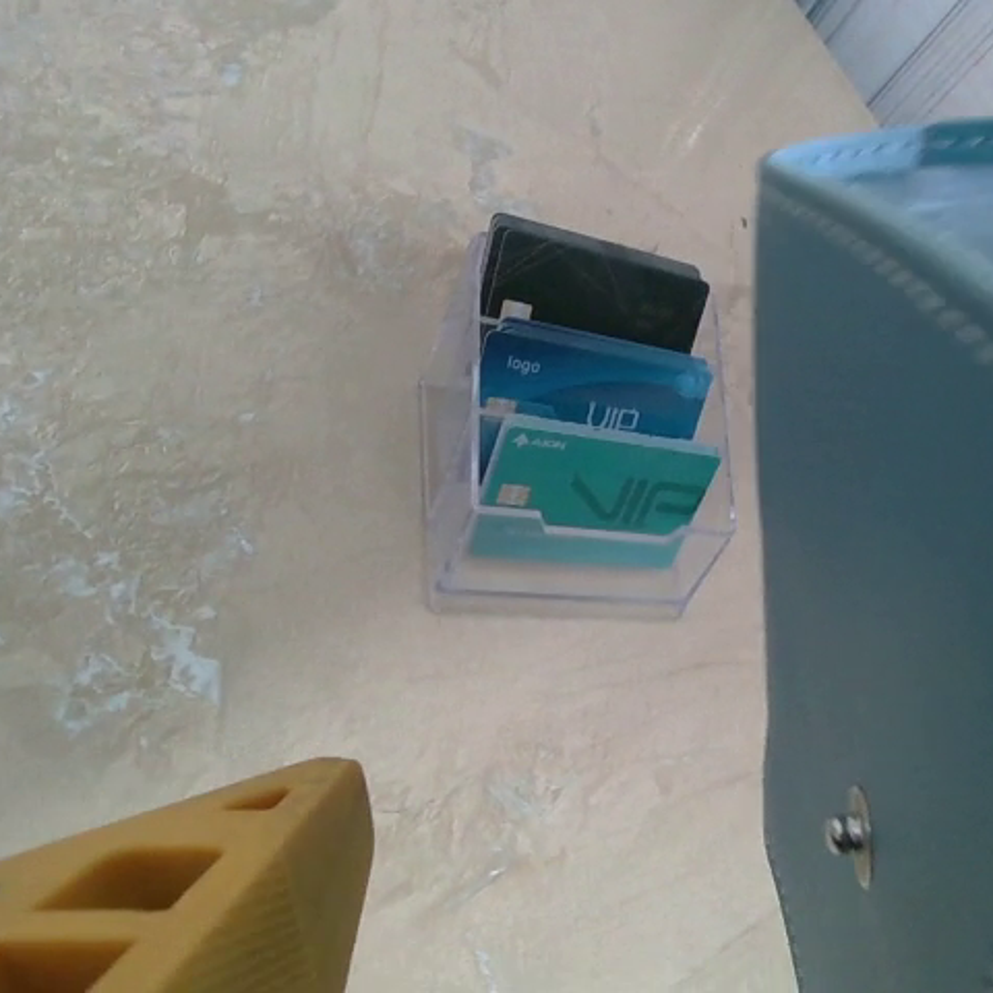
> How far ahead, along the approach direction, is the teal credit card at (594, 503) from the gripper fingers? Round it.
19 cm
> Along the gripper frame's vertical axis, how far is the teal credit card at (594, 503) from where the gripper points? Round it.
6 cm down
